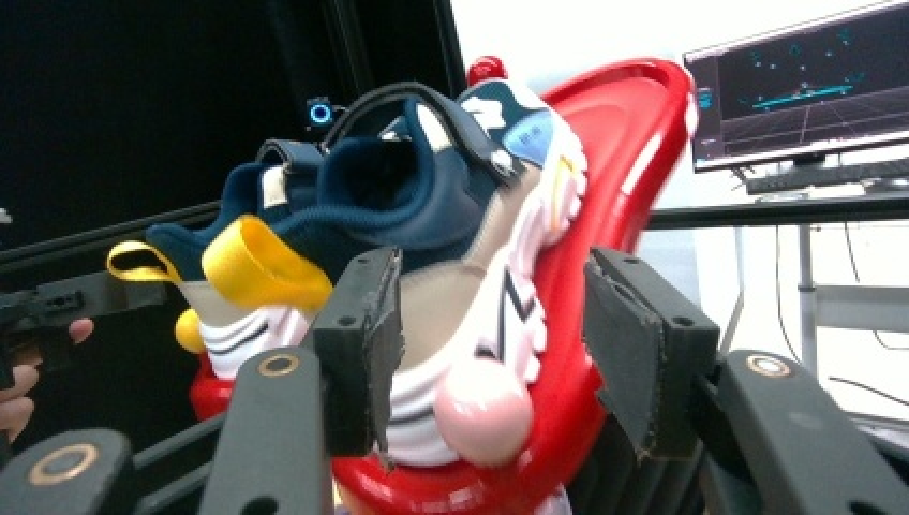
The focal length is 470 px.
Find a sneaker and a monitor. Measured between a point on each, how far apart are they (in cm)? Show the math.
Sneaker: at (427, 192), depth ≈ 16.5 cm
Monitor: at (802, 86), depth ≈ 126.9 cm
Difference in the image plane ≈ 106.5 cm
Depth difference = 126.9 - 16.5 = 110.4 cm
Distance = sqrt(difference in the image plane^2 + depth difference^2) = sqrt(106.5^2 + 110.4^2) = 153.4 cm
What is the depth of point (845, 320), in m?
1.385
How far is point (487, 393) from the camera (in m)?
0.137
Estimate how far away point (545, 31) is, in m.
1.537
